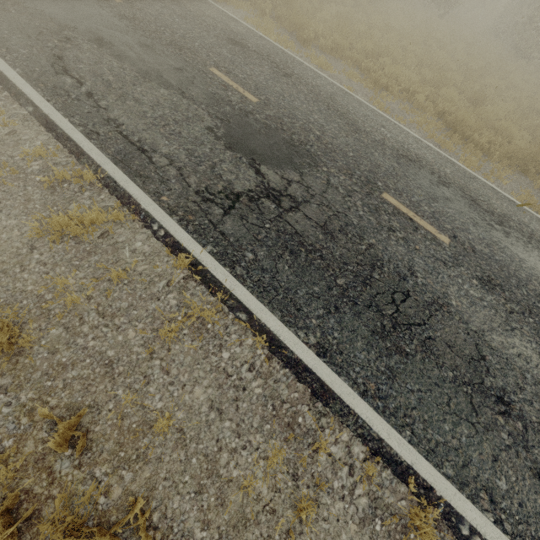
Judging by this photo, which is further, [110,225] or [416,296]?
[416,296]

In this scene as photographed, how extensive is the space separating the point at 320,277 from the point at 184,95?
4.67 m

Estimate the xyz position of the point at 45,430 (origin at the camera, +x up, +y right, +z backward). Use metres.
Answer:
(-1.46, -2.04, -2.45)

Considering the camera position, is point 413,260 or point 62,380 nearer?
point 62,380

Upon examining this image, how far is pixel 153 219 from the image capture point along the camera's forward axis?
12.5ft

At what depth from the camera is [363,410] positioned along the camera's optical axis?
3.10 meters

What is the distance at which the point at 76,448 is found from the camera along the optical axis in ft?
7.99

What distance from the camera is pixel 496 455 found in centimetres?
315

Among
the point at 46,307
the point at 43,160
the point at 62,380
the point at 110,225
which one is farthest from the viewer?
the point at 43,160

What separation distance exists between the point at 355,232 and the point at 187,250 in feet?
8.95

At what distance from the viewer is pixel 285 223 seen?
4.30 meters

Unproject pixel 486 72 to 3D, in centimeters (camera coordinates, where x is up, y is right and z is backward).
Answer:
(994, 1092, -1362)

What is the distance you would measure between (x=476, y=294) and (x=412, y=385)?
2216 millimetres

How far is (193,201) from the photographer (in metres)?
4.12

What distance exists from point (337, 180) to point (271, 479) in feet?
15.5

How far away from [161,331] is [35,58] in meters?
5.97

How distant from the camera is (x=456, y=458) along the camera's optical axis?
304 cm

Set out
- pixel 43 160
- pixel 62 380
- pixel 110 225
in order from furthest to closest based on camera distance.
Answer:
pixel 43 160 > pixel 110 225 > pixel 62 380

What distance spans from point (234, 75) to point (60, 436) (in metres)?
7.45

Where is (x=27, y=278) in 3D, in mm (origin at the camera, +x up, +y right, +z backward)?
(-92, -2797, -3113)

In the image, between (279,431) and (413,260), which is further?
(413,260)

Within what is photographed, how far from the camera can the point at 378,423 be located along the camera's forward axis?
306 centimetres

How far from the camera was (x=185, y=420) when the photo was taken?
2.75 m
